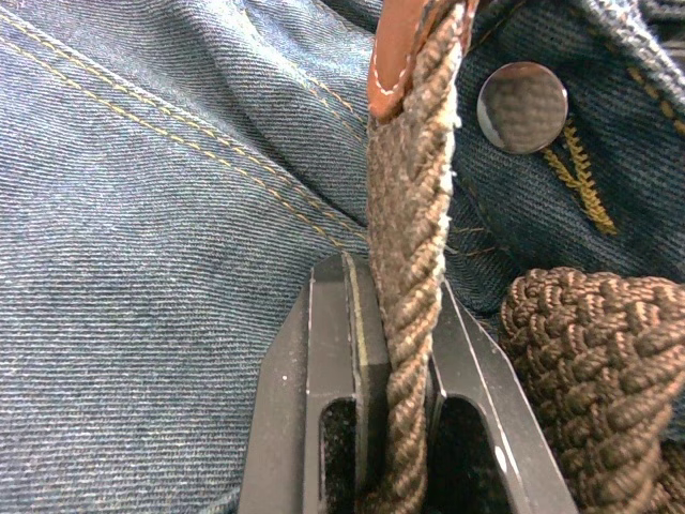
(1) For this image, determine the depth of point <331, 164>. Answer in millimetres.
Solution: around 103 millimetres
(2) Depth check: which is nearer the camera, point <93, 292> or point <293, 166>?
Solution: point <93, 292>
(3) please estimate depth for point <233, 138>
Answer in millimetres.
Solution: around 103 millimetres
